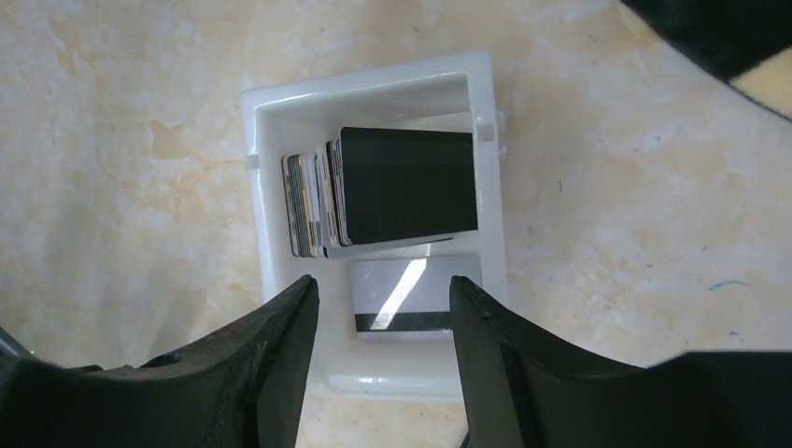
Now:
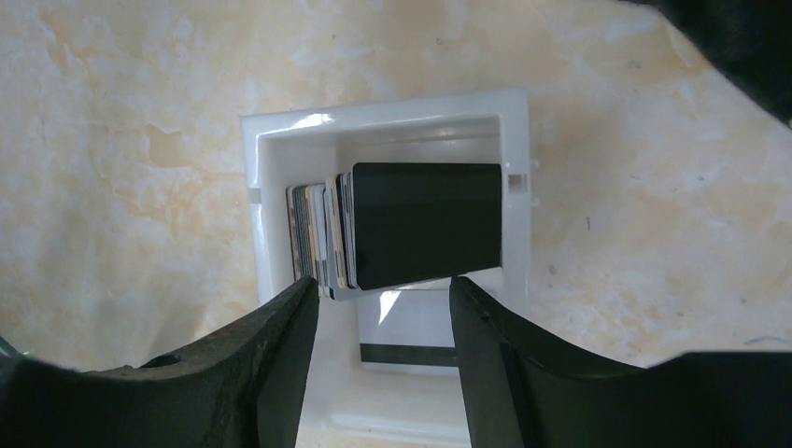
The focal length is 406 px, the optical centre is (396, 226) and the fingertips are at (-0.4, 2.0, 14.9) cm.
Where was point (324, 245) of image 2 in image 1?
[317, 208]
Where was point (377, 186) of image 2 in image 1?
[364, 149]
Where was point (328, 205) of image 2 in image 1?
[320, 170]
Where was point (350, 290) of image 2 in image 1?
[342, 248]
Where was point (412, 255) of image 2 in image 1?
[397, 213]
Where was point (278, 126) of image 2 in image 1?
[273, 98]
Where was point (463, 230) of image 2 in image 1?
[443, 189]
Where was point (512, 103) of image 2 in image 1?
[476, 62]
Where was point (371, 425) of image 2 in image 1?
[367, 387]
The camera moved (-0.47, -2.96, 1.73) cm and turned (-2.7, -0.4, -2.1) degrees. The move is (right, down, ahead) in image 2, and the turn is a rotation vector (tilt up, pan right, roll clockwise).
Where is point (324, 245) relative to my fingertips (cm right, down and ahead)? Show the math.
Same point in image 1: (317, 208)
Lens distortion: small
Corrected for the turn = (317, 208) rotated by (2.7, 0.4, 2.1) degrees = (321, 186)
Shift in y = 186 - 245 = -59 px
Pixels from centre = 186 - 226 = -40 px
Depth = (focal length * move down - pixels from centre * move ahead) / shift = (406 * (-2.96) - (-40) * 1.73) / (-59) = (-1201.76 - (-69.2)) / (-59) = -1132.56 / (-59) = 19.2 cm
Right of the camera = (x - centre x) * depth / focal length = (324 - 396) * 19.2 / 406 = -3.4 cm
Down from the camera = (y - centre y) * depth / focal length = (245 - 226) * 19.2 / 406 = 0.9 cm
Offset = (right, down, depth) - fingertips = (-3.4, 0.9, 19.2) - (-0.4, 2.0, 14.9) = (-3.0, -1.1, 4.3) cm
Would closing now pinch that exact spot? no
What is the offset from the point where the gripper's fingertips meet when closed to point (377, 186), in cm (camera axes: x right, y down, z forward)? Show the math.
Same point in image 1: (364, 149)
Lens distortion: small
Corrected for the turn = (364, 149) rotated by (2.7, 0.4, 2.1) degrees = (370, 128)
Shift in y = 128 - 186 = -58 px
Pixels from centre = 128 - 226 = -98 px
Depth = (focal length * move down - pixels from centre * move ahead) / shift = (406 * (-2.96) - (-98) * 1.73) / (-58) = (-1201.76 - (-169.54)) / (-58) = -1032.22 / (-58) = 17.8 cm
Right of the camera = (x - centre x) * depth / focal length = (377 - 396) * 17.8 / 406 = -0.8 cm
Down from the camera = (y - centre y) * depth / focal length = (186 - 226) * 17.8 / 406 = -1.8 cm
Offset = (right, down, depth) - fingertips = (-0.8, -1.8, 17.8) - (-0.4, 2.0, 14.9) = (-0.4, -3.8, 2.9) cm
Would closing now pinch that exact spot? no
